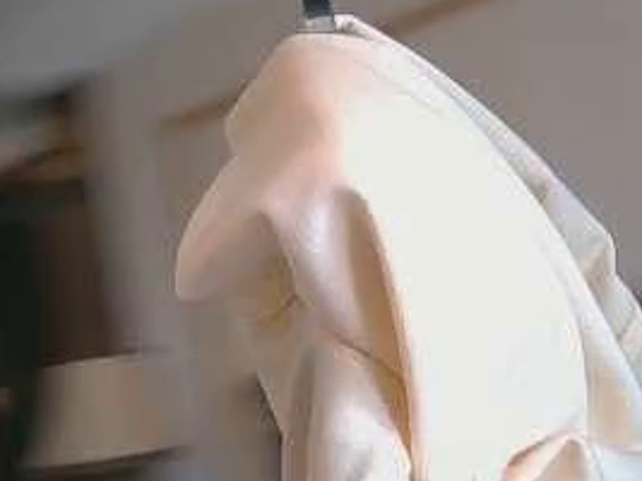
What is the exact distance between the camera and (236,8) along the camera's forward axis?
118.10 inches

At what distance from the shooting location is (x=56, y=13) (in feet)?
10.923

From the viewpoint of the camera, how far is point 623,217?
2147mm

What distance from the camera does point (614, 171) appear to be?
7.127 feet

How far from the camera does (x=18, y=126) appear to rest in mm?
3685

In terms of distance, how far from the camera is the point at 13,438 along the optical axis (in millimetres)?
3590

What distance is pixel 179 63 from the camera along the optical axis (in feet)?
10.392

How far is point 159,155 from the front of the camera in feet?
10.517

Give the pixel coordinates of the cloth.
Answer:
[431,369]
